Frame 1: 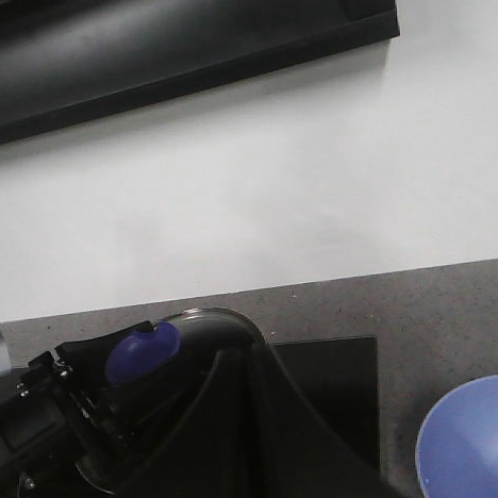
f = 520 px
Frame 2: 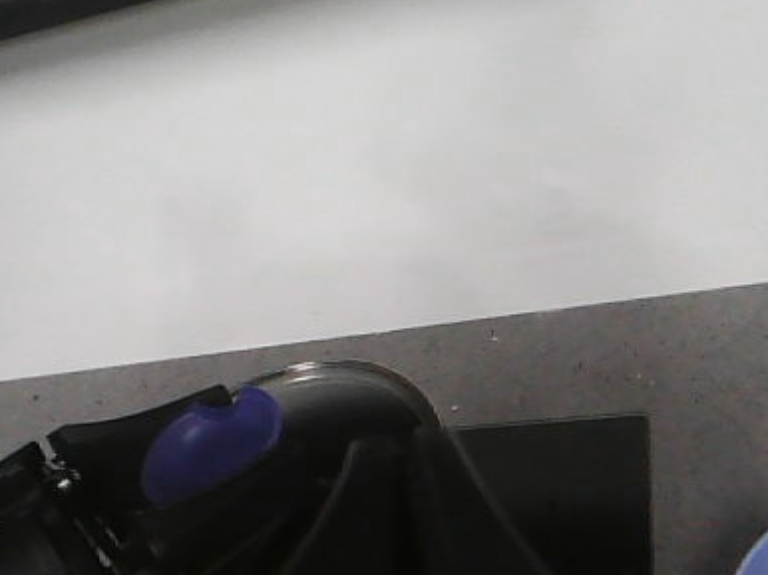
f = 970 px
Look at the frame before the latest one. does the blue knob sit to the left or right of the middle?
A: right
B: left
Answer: B
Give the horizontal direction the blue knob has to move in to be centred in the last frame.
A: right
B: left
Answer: A
